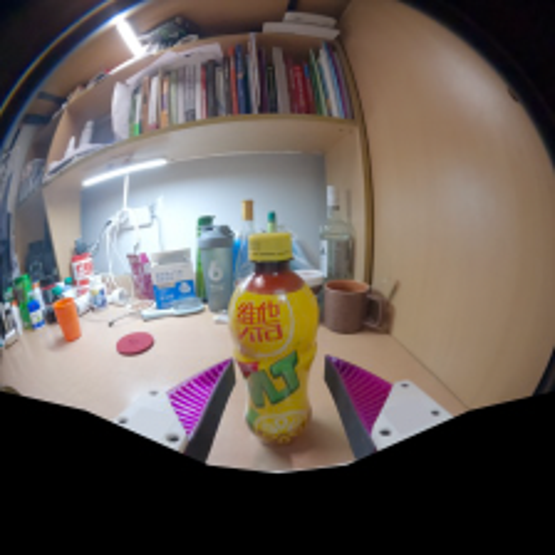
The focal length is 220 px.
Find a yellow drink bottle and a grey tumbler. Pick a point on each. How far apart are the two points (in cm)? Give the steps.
Yellow drink bottle: pixel (273, 348), depth ≈ 13.1 cm
Grey tumbler: pixel (216, 263), depth ≈ 50.4 cm
Offset in the image plane ≈ 16.3 cm
Depth offset = 50.4 - 13.1 = 37.3 cm
Total distance = √(offset in the image plane² + depth offset²) = √(16.3² + 37.3²) = 40.7 cm
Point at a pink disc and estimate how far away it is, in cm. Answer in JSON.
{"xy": [135, 345], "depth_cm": 34.4}
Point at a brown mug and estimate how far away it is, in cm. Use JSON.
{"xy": [350, 305], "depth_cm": 40.1}
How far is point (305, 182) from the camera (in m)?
0.76
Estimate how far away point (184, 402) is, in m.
0.09
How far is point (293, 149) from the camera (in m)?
0.61
